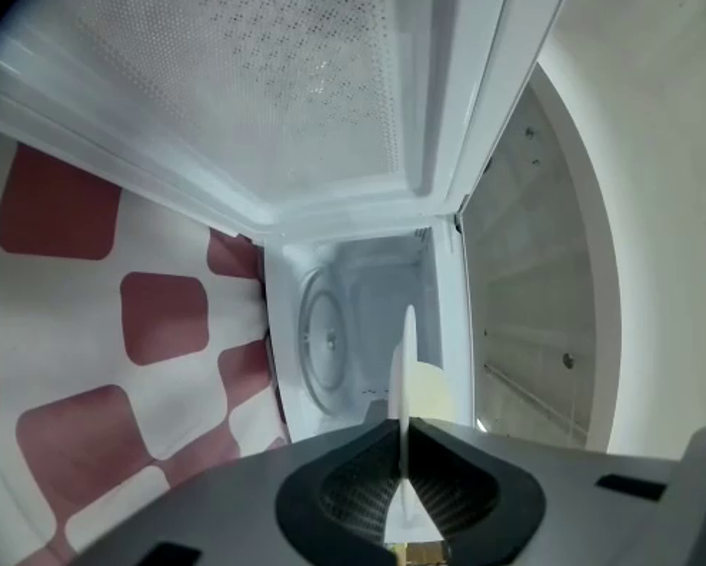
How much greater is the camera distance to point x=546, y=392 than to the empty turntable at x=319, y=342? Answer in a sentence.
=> Subtracting the depth of the empty turntable at x=319, y=342 from that of point x=546, y=392 gives 2.08 m.
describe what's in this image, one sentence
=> A sideways wrist-camera view of a gripper holding a thin pale item edge-on in front of an open white microwave with an empty turntable, with a red and white checked surface on the left.
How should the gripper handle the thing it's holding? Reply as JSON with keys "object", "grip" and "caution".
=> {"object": "thin, pale, plate-like item", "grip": "keep it pinched firmly but gently between both fingers", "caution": "move slowly and don't let its edge knock against anything nearby"}
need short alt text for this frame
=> Gripper holding a thin pale item in front of an open white microwave.
